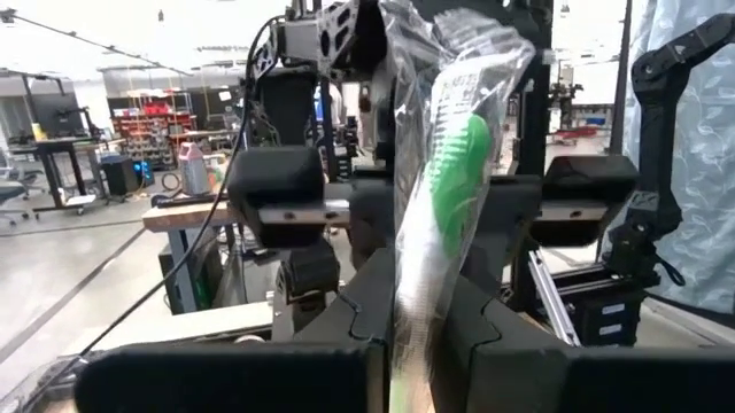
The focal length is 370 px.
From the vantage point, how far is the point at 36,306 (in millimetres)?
2550

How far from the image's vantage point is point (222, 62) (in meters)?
4.884

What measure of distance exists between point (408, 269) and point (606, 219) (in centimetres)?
14.9

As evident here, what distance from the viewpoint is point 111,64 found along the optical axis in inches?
180.25

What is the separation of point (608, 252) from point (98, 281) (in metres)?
3.418

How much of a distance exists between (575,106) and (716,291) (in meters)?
3.412

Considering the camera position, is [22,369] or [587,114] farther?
[587,114]

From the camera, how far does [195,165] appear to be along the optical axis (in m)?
1.683

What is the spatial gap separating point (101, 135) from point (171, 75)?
3.897 ft

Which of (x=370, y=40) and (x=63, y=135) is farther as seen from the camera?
(x=63, y=135)

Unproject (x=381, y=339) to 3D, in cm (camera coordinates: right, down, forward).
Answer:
(0.2, 2.1, 6.0)

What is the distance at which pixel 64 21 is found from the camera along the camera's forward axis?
4268mm

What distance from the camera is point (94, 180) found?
476.8 centimetres

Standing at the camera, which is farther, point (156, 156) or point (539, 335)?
point (156, 156)

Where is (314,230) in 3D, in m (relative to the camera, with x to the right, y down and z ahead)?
(-0.029, 0.011, 0.194)

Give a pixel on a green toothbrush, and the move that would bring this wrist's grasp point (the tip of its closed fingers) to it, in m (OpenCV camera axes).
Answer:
(442, 196), offset (0.005, -0.022, -0.032)

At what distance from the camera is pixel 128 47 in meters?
4.540

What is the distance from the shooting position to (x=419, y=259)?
0.078 m
